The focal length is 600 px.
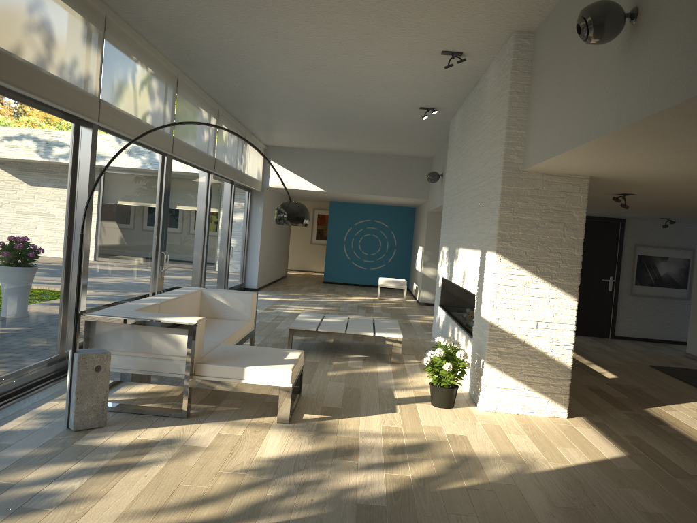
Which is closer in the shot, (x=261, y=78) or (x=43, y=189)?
(x=43, y=189)

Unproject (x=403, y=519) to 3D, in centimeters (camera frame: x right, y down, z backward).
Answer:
(26, 127, -288)

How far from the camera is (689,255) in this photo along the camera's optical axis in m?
9.70

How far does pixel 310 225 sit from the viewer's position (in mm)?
19892

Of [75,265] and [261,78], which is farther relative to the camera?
[261,78]

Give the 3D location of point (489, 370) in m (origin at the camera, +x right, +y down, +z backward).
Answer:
(1.14, 0.94, -4.86)

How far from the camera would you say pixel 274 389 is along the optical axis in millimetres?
4148

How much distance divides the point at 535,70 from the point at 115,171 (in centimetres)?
376

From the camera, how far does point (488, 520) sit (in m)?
2.94

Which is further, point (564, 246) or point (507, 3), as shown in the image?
point (564, 246)

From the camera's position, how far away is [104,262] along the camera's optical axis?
5.49 m

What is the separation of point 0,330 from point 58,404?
2.12 feet

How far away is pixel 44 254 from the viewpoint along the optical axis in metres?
4.63

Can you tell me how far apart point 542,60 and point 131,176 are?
154 inches

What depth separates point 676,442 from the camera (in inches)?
176

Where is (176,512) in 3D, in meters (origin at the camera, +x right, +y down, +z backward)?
(-0.79, 1.19, -2.77)

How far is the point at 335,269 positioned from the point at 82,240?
40.9ft

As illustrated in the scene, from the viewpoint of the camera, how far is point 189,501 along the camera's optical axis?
289 cm

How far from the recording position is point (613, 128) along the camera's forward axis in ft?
9.90

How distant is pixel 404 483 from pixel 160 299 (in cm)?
282

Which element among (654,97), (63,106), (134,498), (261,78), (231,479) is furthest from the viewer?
(261,78)

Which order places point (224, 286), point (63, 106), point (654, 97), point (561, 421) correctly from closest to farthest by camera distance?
point (654, 97)
point (63, 106)
point (561, 421)
point (224, 286)

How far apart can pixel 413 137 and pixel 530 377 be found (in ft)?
19.8
